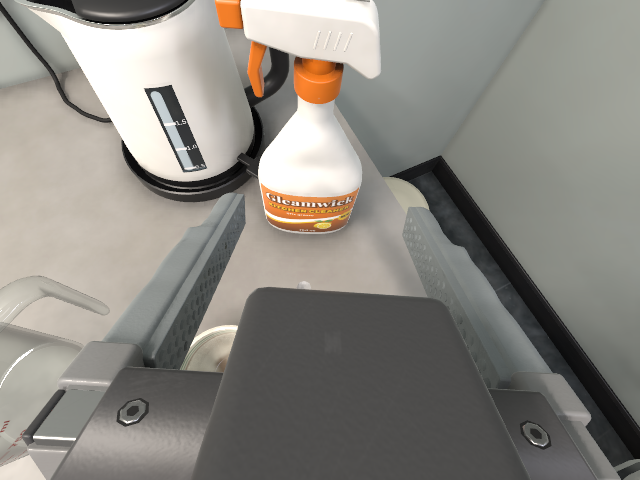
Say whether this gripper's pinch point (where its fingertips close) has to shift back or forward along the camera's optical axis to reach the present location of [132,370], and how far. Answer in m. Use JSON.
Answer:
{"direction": "back", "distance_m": 0.107}

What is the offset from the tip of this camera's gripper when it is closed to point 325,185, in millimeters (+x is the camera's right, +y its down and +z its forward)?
(2, -39, 142)

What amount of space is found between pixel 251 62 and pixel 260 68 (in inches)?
0.52

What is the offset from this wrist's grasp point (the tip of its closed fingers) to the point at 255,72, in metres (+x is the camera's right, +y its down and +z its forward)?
(-0.045, -0.097, 0.048)

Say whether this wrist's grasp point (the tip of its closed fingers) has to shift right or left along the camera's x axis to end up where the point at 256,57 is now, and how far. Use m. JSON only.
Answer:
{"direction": "left", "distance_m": 0.042}

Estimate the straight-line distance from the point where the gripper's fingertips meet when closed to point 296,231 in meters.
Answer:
0.239

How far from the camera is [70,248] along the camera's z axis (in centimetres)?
39.0

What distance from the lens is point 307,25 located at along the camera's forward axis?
18.1 cm

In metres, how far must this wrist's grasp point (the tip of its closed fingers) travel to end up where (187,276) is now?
0.082

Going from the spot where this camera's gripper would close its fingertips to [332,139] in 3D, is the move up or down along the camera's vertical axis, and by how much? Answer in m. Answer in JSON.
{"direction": "up", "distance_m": 0.069}

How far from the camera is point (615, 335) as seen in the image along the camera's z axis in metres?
1.063

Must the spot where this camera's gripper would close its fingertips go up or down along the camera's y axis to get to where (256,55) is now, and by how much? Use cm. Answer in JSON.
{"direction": "up", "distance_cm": 10.1}

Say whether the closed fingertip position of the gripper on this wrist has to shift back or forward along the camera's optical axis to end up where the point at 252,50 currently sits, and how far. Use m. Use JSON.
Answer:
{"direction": "forward", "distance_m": 0.033}

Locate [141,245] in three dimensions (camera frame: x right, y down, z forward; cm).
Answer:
(-21.4, 0.7, 39.7)

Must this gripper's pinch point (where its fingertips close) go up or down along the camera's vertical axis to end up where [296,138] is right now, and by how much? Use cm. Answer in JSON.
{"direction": "up", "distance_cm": 6.9}

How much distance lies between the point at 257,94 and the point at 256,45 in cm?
3.8

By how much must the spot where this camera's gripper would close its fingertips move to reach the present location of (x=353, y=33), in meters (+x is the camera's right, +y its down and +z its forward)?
(0.016, -0.103, 0.017)

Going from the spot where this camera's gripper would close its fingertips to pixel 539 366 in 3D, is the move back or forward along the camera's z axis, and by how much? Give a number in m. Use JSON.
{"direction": "back", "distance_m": 0.086}

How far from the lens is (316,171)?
0.973 feet
